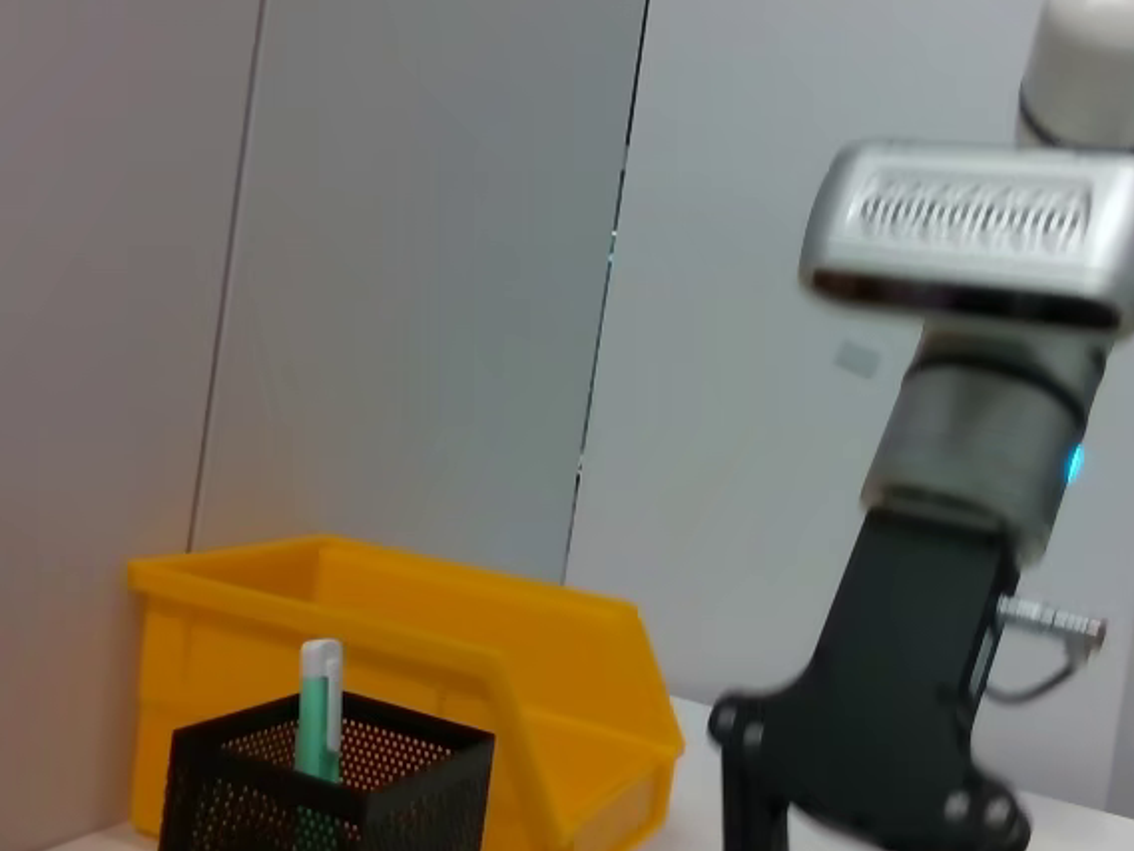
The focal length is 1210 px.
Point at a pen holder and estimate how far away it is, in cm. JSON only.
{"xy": [405, 812], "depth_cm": 34.9}
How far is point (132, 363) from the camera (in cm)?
51.3
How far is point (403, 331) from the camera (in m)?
0.68
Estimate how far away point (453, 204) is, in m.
0.71
